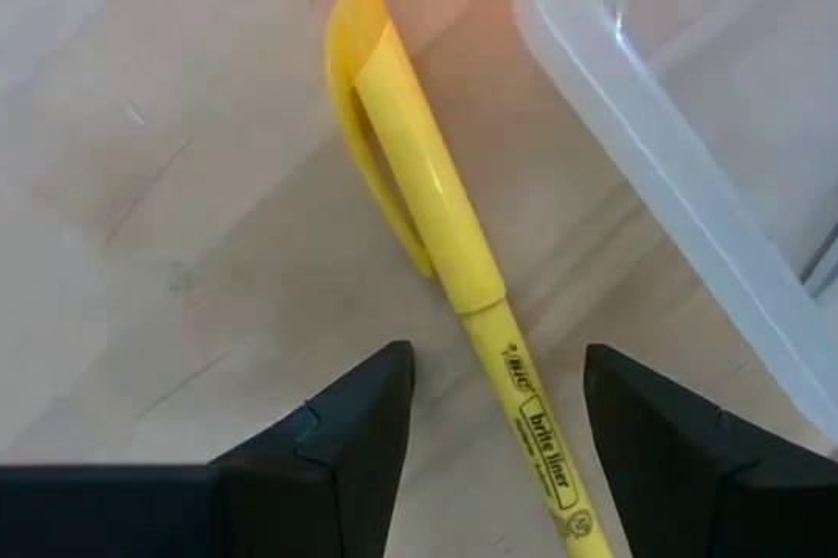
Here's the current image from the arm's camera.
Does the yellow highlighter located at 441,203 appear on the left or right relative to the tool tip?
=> left
